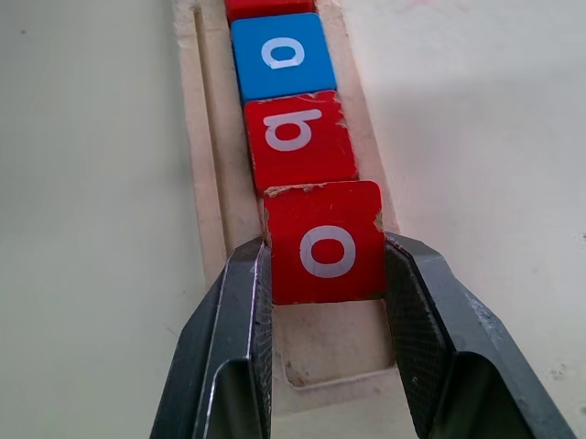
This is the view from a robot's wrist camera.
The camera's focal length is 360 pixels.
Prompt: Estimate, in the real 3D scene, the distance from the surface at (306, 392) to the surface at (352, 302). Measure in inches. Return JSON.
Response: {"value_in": 1.1}

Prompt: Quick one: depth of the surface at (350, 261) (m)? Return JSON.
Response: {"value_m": 0.094}

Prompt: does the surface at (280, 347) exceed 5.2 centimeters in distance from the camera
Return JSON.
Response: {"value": true}

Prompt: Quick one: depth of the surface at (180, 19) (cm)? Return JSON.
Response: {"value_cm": 12.7}

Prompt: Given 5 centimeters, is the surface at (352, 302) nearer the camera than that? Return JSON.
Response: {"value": false}

